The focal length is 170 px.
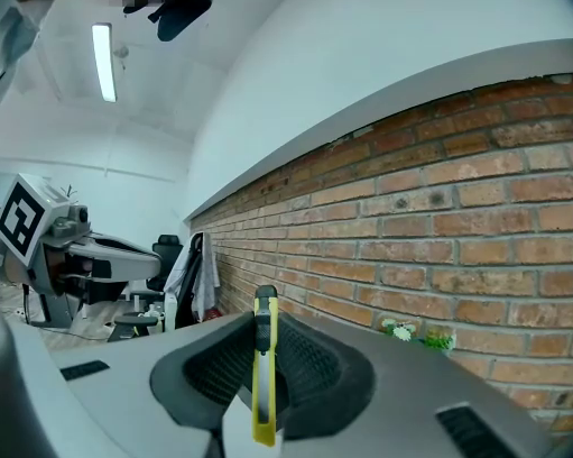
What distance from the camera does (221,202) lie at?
1429 mm

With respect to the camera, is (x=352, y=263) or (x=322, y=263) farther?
(x=322, y=263)

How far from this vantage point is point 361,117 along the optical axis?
401 mm

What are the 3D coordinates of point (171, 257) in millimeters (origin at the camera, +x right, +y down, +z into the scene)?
(-1840, 466, 2328)

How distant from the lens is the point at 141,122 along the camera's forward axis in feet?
7.112

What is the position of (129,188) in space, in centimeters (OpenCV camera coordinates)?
(-259.6, -70.1, 209.6)

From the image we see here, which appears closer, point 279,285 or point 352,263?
point 352,263

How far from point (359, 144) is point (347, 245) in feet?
1.049

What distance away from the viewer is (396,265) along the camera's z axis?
1.272 ft

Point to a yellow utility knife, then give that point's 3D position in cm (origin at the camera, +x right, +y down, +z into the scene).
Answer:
(264,372), at (-1.2, 9.5, 9.2)

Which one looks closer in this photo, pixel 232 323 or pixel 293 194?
pixel 232 323

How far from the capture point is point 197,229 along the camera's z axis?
2.125 m

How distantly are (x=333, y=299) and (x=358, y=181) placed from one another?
0.368 m

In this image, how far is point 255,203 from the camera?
0.954 m

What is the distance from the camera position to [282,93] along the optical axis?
0.590 meters

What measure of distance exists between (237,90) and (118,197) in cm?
258.0

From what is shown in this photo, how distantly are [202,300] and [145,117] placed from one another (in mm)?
3413

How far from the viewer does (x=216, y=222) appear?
1.469 m
